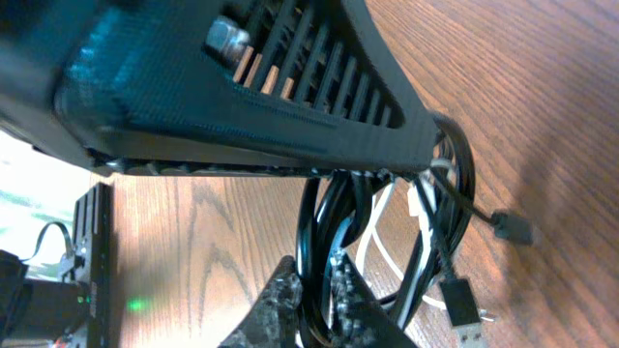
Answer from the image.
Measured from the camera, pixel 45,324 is 34 cm away.
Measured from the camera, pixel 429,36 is 34 cm away.
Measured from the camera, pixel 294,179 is 34 cm away.
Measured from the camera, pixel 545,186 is 23 cm away.
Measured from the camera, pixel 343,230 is 9 cm away.
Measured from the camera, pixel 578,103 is 24 cm away.
